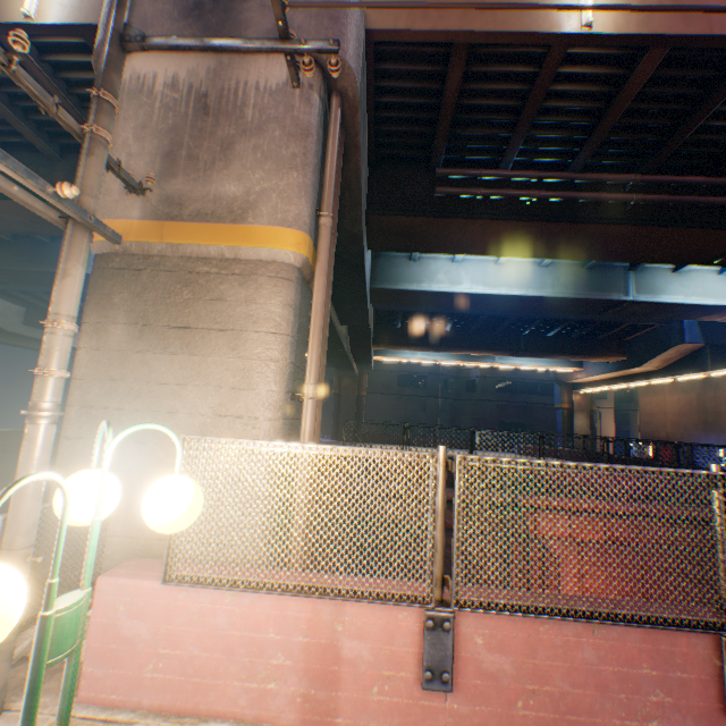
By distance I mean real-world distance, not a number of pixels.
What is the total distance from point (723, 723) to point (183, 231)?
294 inches

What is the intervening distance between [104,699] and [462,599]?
3.04 meters

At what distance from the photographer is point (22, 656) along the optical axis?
3395mm

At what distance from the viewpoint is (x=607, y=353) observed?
2533cm

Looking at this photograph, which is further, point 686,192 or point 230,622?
point 686,192

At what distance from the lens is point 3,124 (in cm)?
955

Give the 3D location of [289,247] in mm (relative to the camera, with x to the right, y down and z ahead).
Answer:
(-1035, -1629, 5137)

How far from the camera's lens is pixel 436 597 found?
9.83 feet

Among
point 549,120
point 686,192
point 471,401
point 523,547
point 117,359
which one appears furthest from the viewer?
point 471,401

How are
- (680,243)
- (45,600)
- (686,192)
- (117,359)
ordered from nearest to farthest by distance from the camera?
1. (45,600)
2. (117,359)
3. (686,192)
4. (680,243)

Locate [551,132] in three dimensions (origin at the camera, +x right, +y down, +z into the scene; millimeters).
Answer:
(4471, -5465, 8594)

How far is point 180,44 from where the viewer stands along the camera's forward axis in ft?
12.0

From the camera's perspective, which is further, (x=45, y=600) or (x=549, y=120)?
(x=549, y=120)

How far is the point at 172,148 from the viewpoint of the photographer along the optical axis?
538cm

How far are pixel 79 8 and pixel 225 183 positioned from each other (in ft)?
17.6

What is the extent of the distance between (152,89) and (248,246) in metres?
3.06

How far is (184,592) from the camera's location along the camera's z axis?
3.09m

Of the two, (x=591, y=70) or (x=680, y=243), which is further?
(x=680, y=243)

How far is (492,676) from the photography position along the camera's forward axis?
2910mm

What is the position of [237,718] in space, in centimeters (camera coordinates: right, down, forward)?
(-101, 287, 293)

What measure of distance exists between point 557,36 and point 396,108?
3.31 metres

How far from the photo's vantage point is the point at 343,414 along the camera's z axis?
35.1 meters

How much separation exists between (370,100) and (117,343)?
7.00 m
